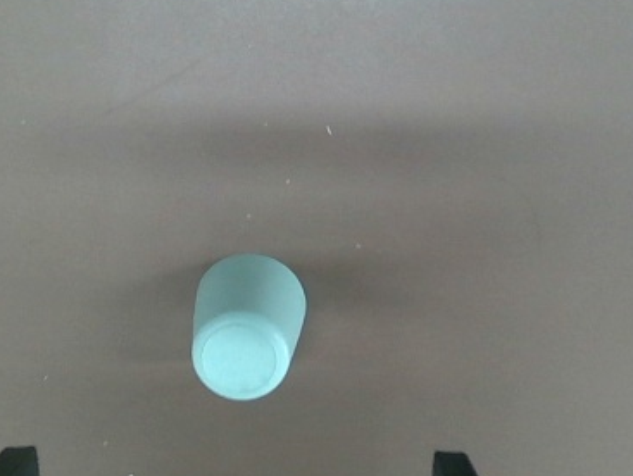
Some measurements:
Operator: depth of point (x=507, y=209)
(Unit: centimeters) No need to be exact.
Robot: 44 cm
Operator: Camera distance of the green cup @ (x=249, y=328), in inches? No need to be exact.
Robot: 15 in
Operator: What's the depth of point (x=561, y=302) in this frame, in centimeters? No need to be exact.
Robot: 46 cm
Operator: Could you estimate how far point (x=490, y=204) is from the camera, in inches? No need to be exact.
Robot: 17 in
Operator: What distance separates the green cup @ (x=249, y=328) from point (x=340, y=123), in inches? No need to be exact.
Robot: 6 in
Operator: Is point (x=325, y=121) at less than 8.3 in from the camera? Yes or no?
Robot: no
